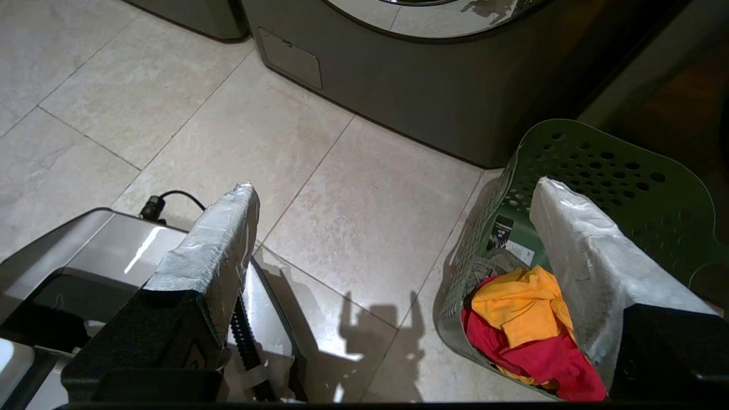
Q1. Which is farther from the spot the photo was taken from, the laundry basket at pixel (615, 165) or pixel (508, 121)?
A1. pixel (508, 121)

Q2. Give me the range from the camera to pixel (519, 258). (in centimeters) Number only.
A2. 77.5

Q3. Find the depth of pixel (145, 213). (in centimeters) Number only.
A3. 58.2

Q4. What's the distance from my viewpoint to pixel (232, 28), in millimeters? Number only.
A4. 936

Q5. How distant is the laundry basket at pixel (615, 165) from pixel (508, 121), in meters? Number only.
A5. 0.191

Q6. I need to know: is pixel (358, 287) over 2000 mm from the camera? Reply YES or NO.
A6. NO

